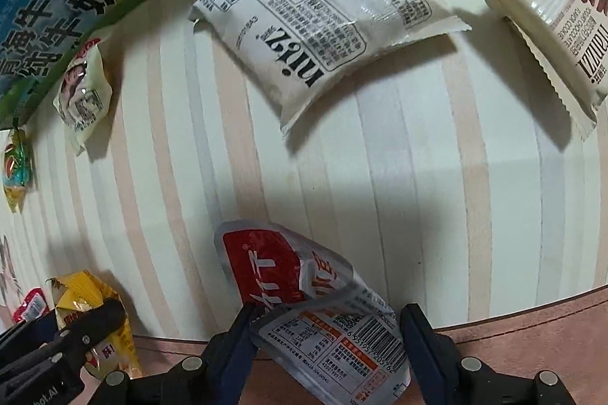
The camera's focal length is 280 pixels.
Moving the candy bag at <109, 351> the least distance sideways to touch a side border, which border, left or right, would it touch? left
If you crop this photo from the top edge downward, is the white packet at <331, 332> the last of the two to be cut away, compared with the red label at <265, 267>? yes
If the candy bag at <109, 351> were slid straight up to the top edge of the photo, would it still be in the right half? no
